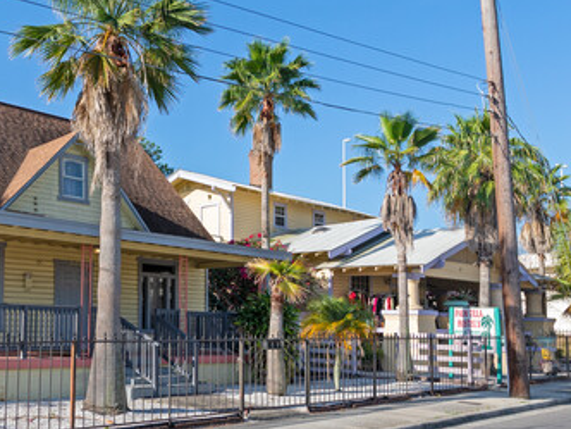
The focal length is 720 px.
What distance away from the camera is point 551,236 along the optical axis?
2957 cm

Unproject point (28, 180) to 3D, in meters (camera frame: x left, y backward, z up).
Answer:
(6.43, -17.48, 0.87)

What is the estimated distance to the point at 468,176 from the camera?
76.4ft

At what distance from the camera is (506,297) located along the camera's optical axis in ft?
57.1

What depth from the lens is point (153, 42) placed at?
46.0 feet

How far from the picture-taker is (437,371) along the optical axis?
69.5 ft

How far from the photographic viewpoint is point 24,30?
13.1 m

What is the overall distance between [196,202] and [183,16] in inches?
762

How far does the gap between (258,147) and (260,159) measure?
61 centimetres

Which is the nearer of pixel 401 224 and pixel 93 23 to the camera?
pixel 93 23

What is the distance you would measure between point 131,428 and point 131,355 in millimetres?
5486

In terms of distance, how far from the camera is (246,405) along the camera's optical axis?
44.2 ft

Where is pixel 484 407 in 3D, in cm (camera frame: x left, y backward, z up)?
(-413, -1557, -405)

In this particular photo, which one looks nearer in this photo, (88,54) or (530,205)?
(88,54)

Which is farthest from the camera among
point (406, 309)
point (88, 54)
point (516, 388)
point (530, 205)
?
point (530, 205)

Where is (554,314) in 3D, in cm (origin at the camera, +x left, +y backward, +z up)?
(-1676, -4719, -629)

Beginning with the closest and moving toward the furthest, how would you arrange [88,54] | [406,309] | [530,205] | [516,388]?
[88,54]
[516,388]
[406,309]
[530,205]

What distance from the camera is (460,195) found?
2366cm

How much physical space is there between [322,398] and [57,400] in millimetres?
5582

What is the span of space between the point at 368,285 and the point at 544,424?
16038 millimetres

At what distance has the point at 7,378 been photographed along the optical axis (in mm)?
14283

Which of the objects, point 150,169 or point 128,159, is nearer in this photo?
point 128,159

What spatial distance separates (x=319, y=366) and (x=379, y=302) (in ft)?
25.5
